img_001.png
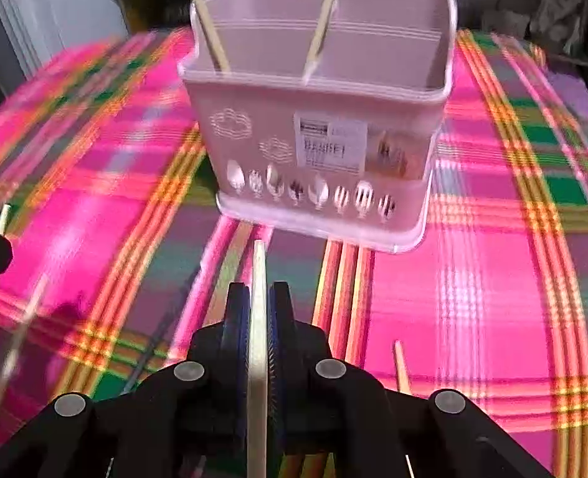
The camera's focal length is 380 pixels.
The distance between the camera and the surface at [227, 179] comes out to 9.7in.
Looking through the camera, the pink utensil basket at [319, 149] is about 7.8in away.
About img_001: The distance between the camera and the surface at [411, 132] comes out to 6.7in.
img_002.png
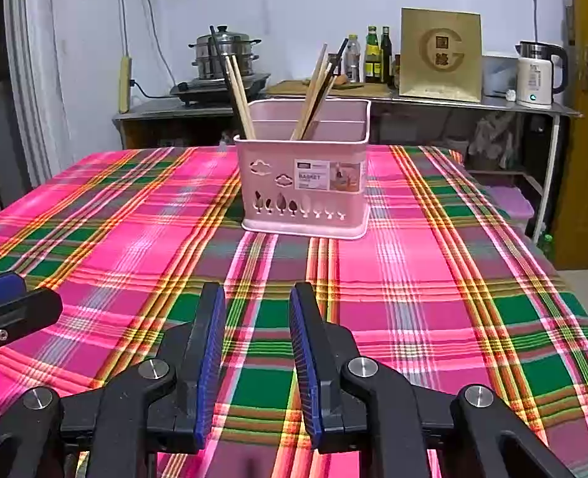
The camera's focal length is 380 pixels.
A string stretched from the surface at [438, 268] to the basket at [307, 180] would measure 6.5in.
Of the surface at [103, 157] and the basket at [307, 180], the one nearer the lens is the basket at [307, 180].
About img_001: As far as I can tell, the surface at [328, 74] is 8.0in from the camera.
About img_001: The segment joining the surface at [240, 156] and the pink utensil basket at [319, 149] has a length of 2.1in.
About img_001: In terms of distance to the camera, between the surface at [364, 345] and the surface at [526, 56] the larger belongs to the surface at [526, 56].
